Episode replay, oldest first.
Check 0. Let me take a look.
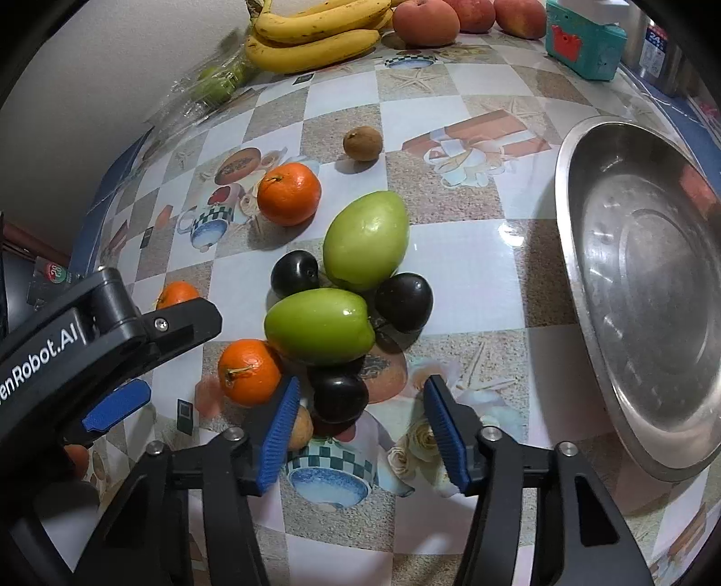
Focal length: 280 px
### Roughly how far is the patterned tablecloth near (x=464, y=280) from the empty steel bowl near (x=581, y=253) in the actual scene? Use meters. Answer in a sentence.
The actual distance between the patterned tablecloth near (x=464, y=280) and the empty steel bowl near (x=581, y=253) is close to 0.071 m.

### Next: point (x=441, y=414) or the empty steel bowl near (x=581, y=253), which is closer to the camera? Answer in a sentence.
Of point (x=441, y=414) and the empty steel bowl near (x=581, y=253), the shallower in depth is point (x=441, y=414).

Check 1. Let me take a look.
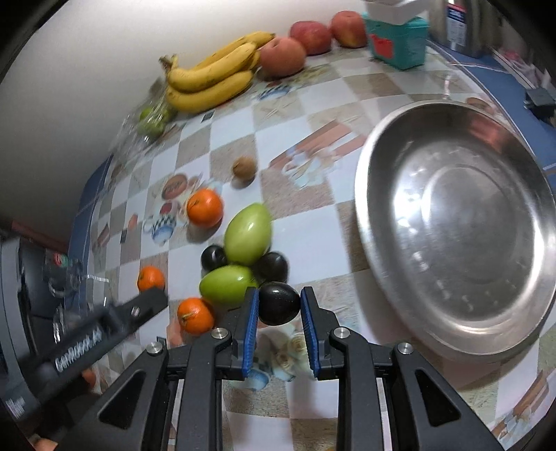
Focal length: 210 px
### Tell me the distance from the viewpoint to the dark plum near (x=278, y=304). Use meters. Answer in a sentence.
The photo places the dark plum near (x=278, y=304) at a depth of 0.113 m.

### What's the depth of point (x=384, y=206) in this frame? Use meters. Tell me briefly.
The camera's distance to point (x=384, y=206) comes out to 0.153 m.

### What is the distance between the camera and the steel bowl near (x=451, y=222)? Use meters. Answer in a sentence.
From the lens, the steel bowl near (x=451, y=222) is about 0.135 m away.

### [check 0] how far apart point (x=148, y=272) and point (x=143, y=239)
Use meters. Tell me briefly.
distance from point (x=148, y=272) to point (x=143, y=239) is roughly 0.055 m

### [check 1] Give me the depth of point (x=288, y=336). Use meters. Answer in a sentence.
The estimated depth of point (x=288, y=336) from the camera is 0.162 m.

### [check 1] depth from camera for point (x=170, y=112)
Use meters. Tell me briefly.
Point (x=170, y=112) appears at a camera distance of 0.330 m.

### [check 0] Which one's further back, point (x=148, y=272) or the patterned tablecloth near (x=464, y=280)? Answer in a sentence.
When point (x=148, y=272) and the patterned tablecloth near (x=464, y=280) are compared by camera distance, the farther is point (x=148, y=272).

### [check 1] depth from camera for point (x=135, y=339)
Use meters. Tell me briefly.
In camera coordinates, point (x=135, y=339) has a depth of 0.224 m.

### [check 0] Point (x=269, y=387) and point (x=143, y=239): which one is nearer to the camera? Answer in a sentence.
Comparing point (x=269, y=387) with point (x=143, y=239), the nearer to the camera is point (x=269, y=387).

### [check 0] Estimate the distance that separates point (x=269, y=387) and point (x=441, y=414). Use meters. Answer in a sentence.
The direct distance between point (x=269, y=387) and point (x=441, y=414) works out to 0.082 m.

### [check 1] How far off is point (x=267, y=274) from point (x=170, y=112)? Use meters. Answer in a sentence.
The segment joining point (x=170, y=112) and point (x=267, y=274) has a length of 0.384 m.

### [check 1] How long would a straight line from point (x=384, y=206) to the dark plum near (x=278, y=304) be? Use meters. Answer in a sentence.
A string stretched from point (x=384, y=206) to the dark plum near (x=278, y=304) would measure 0.112 m.

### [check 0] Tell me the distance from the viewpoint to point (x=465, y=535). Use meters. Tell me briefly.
The z-distance from the camera to point (x=465, y=535) is 0.100 m.

